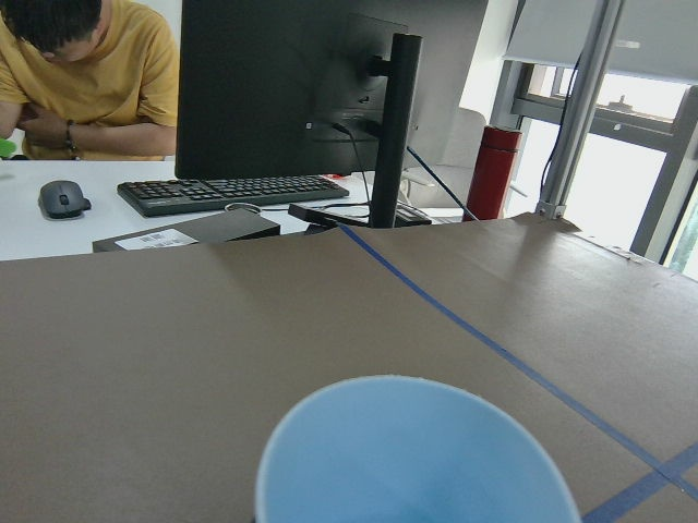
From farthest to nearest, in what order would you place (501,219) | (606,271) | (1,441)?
1. (501,219)
2. (606,271)
3. (1,441)

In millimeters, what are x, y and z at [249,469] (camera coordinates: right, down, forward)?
(-55, 114, 274)

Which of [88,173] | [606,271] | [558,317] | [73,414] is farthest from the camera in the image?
[88,173]

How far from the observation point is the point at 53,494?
0.797 feet

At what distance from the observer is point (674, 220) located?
2.008 meters

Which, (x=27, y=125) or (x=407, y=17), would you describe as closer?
(x=407, y=17)

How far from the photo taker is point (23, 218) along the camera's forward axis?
743 mm

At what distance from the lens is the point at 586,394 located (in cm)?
38.4

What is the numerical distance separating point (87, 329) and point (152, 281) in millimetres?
86

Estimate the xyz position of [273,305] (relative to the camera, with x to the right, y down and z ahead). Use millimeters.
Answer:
(-66, 40, 439)

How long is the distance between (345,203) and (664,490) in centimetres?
81.1

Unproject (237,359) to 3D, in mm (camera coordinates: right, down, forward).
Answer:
(-80, 71, 361)

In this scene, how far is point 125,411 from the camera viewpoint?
0.982 feet

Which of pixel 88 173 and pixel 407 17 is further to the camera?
pixel 88 173

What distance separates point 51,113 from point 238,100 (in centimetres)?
74.0

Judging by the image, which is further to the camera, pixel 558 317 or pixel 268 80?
pixel 268 80

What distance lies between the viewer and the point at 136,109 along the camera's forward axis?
1.153m

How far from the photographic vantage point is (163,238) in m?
0.592

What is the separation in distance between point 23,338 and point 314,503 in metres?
0.267

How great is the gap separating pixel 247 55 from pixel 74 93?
0.720m

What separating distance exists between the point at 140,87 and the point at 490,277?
94.2 centimetres

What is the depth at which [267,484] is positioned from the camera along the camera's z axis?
0.563 ft

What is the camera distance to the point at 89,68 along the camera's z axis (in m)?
1.078
